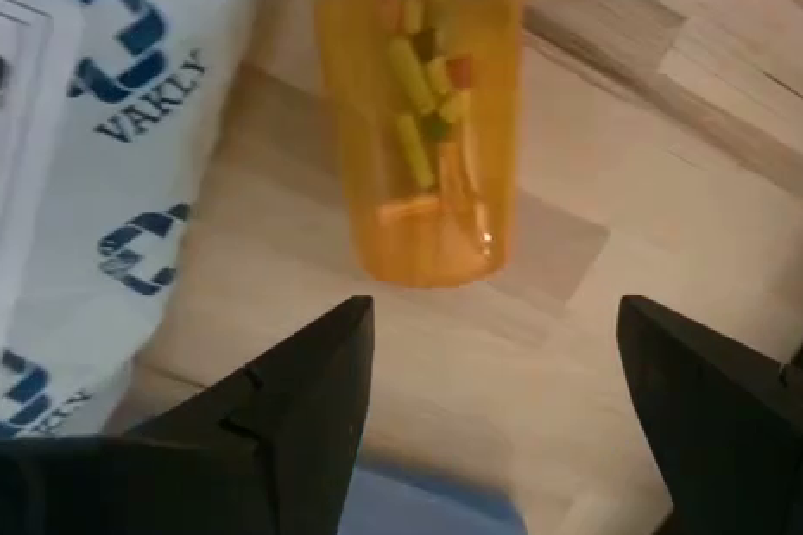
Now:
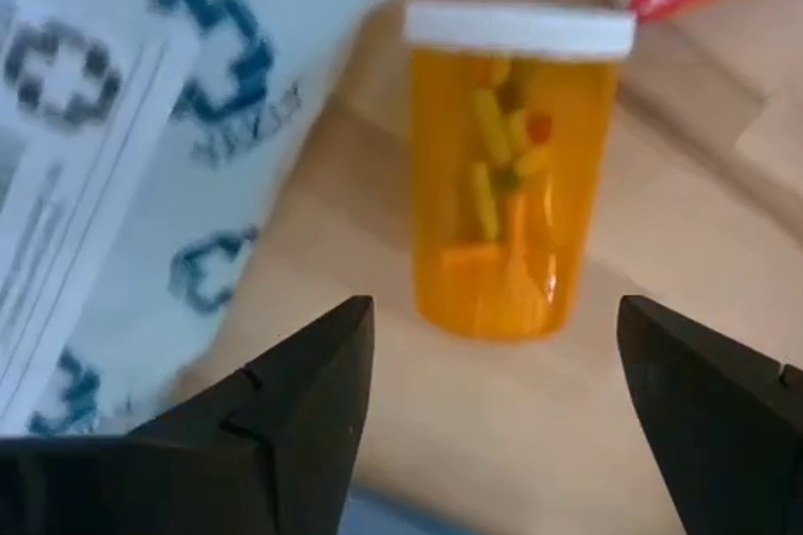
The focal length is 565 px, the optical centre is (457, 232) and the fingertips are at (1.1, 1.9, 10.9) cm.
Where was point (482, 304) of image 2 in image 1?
[424, 254]
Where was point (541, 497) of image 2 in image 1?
[514, 441]
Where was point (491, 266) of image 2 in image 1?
[429, 217]
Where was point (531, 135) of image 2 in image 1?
[452, 80]
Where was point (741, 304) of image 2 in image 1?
[686, 227]
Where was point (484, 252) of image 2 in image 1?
[420, 203]
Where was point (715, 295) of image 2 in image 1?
[657, 221]
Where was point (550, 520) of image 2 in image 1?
[526, 459]
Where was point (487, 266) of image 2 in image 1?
[425, 217]
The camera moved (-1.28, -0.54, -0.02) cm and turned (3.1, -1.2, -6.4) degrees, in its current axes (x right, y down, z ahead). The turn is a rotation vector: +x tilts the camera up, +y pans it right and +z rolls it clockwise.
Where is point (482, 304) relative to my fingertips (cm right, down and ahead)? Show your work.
Match in image 1: (424, 254)
Lens distortion: small
Without the rotation = (424, 254) rotated by (-3.1, 1.2, 6.4) degrees = (432, 281)
Disparity in x = 432 - 482 = -50 px
Pixels from centre = 432 - 457 = -25 px
Depth = (focal length * move right - pixels from centre * move ahead) / disparity = (565 * (-1.28) - (-25) * (-0.02)) / (-50) = (-723.2 - 0.5) / (-50) = -723.7 / (-50) = 14.5 cm
Right of the camera = (x - centre x) * depth / focal length = (482 - 457) * 14.5 / 565 = 0.6 cm
Down from the camera = (y - centre y) * depth / focal length = (304 - 232) * 14.5 / 565 = 1.8 cm
From the fingertips = (right, down, depth) - fingertips = (0.6, 1.8, 14.5) - (1.1, 1.9, 10.9) = (-0.5, -0.1, 3.6) cm
Is that point where the fingertips would close? no
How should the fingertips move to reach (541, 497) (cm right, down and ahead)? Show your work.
Match in image 1: (514, 441)
Lens distortion: small
Without the rotation = (514, 441) rotated by (-3.1, 1.2, 6.4) degrees = (501, 483)
Disparity in x = 501 - 541 = -40 px
Pixels from centre = 501 - 457 = 44 px
Depth = (focal length * move right - pixels from centre * move ahead) / disparity = (565 * (-1.28) - 44 * (-0.02)) / (-40) = (-723.2 - (-0.88)) / (-40) = -722.32 / (-40) = 18.1 cm
Right of the camera = (x - centre x) * depth / focal length = (541 - 457) * 18.1 / 565 = 2.7 cm
Down from the camera = (y - centre y) * depth / focal length = (497 - 232) * 18.1 / 565 = 8.5 cm
From the fingertips = (right, down, depth) - fingertips = (2.7, 8.5, 18.1) - (1.1, 1.9, 10.9) = (1.6, 6.6, 7.2) cm
Is that point where the fingertips would close? no
